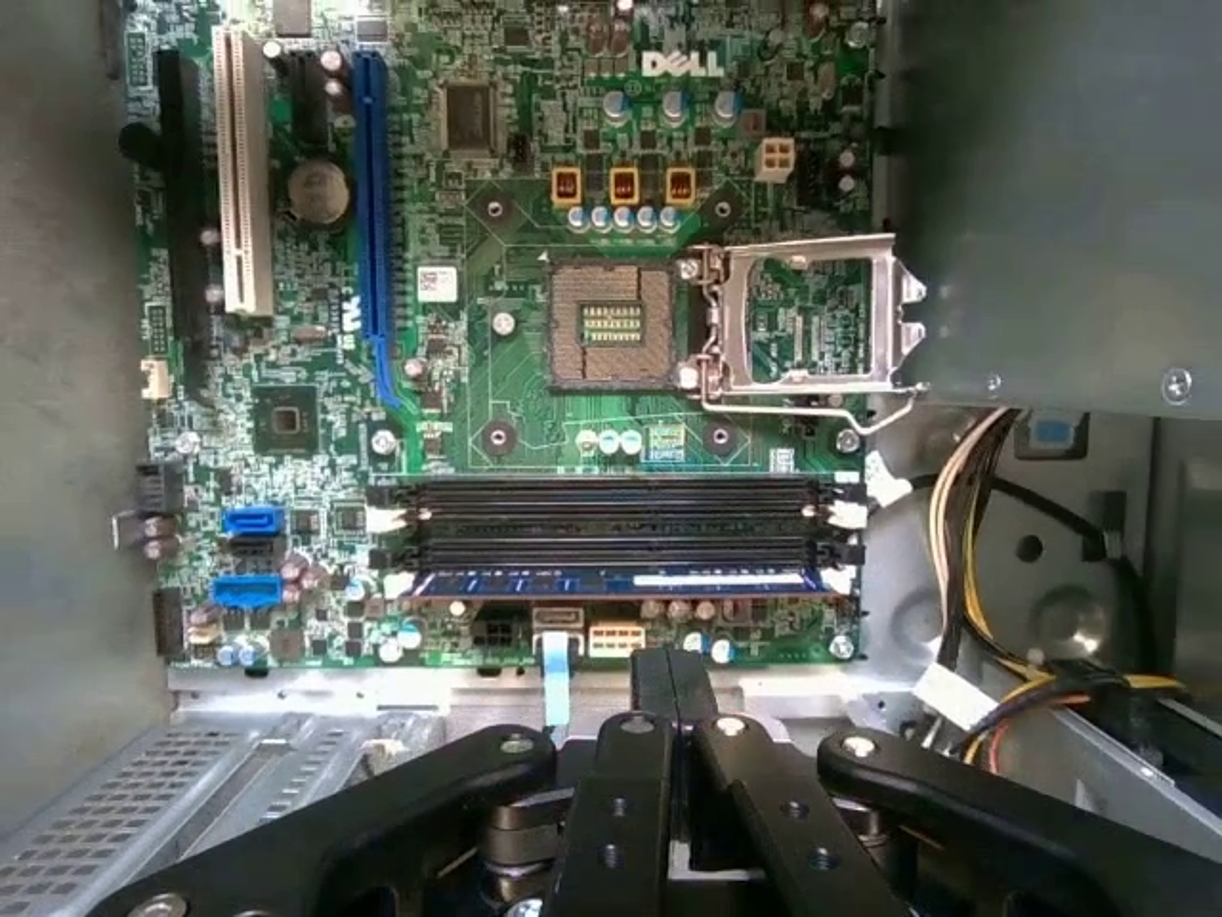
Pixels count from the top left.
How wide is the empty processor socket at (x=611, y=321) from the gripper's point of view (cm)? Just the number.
4.0
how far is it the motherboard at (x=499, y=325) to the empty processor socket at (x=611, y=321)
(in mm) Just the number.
37
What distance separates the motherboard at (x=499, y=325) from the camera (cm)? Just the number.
24.8
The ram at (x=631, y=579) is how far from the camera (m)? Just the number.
0.243
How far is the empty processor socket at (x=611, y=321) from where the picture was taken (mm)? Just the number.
250
